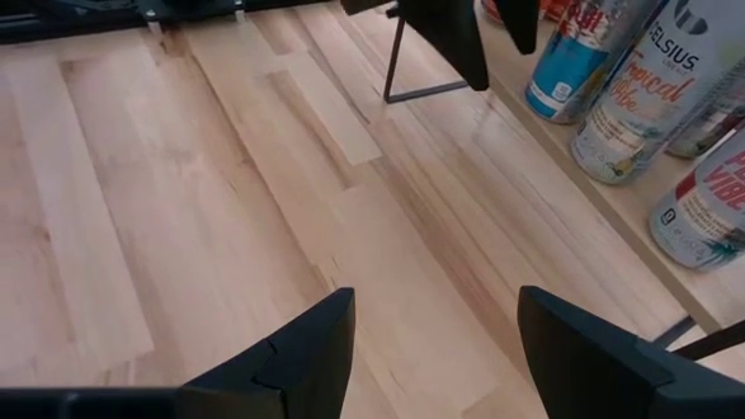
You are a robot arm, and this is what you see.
<question>Is the white can seen at (740, 201) inside 0.4 m of the manipulator's finger tips? (Y/N)</question>
<answer>Y</answer>
